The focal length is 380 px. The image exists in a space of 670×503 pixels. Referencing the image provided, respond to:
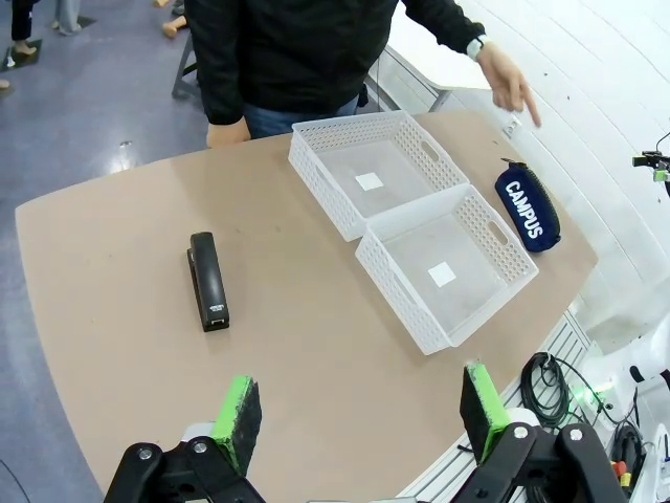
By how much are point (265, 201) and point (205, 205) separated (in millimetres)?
94

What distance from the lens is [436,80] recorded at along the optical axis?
42.37 inches

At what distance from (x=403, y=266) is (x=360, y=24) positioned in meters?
0.425

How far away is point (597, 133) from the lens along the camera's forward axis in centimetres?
159.6

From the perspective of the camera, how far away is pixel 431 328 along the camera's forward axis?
497mm

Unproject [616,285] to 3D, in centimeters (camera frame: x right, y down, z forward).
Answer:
(156.5, 8.1, 176.2)

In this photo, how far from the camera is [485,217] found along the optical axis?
2.237 feet

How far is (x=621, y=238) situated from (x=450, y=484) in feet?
5.970

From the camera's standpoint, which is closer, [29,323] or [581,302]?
[29,323]

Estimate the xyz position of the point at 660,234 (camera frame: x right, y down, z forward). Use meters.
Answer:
(1.642, -0.192, 1.451)

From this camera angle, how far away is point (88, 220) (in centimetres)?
44.0

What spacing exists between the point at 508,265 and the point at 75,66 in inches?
102.61

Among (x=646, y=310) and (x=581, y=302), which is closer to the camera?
(x=646, y=310)

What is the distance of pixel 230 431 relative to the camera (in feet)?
0.355

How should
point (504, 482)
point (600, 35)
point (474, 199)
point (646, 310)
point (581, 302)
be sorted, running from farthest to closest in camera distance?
point (581, 302)
point (646, 310)
point (600, 35)
point (474, 199)
point (504, 482)

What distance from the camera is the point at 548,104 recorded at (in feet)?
5.821

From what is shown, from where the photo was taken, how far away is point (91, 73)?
1.740 meters

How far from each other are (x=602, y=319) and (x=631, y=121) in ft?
3.780

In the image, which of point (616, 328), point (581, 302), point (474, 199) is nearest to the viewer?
point (474, 199)

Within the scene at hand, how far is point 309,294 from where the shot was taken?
521mm

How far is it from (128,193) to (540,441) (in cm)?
56.4

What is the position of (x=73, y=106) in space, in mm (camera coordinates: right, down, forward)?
(-1481, -912, 1577)
